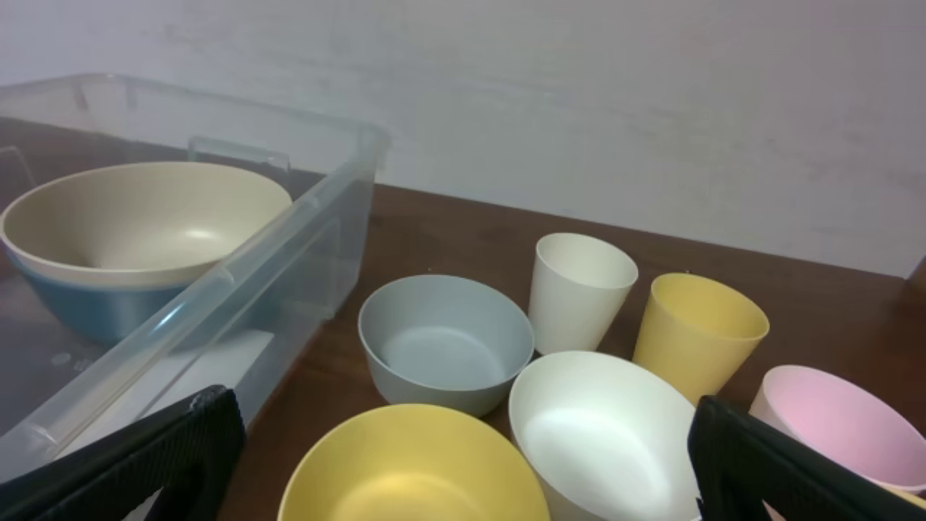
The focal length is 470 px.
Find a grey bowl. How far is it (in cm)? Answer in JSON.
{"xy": [444, 330], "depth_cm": 38.0}
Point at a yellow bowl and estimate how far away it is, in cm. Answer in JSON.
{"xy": [413, 463], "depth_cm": 26.2}
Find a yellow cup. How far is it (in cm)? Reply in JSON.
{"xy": [689, 356], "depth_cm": 30.3}
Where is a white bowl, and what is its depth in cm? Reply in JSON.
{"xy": [599, 414], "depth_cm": 31.9}
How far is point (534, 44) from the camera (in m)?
0.520
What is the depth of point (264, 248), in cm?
21.0
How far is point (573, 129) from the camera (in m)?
0.563
